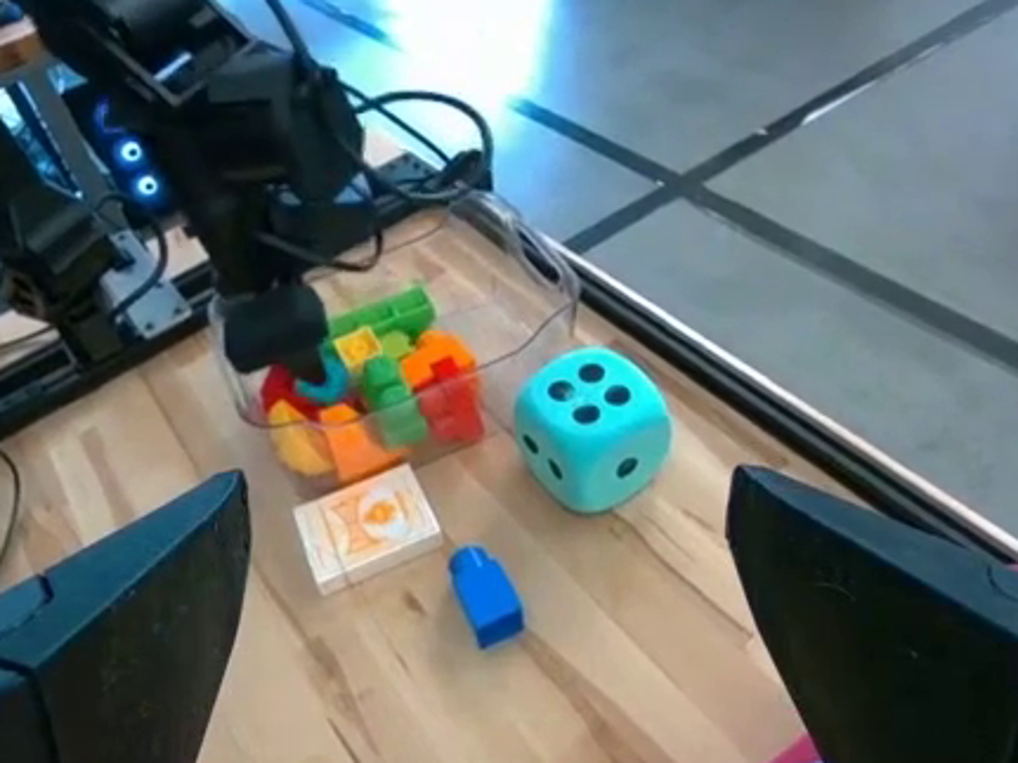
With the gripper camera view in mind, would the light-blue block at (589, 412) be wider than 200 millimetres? No
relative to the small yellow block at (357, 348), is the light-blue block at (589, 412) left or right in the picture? Right
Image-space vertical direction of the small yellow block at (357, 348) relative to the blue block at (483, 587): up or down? Up
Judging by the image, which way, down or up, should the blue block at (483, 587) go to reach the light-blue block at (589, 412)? Up
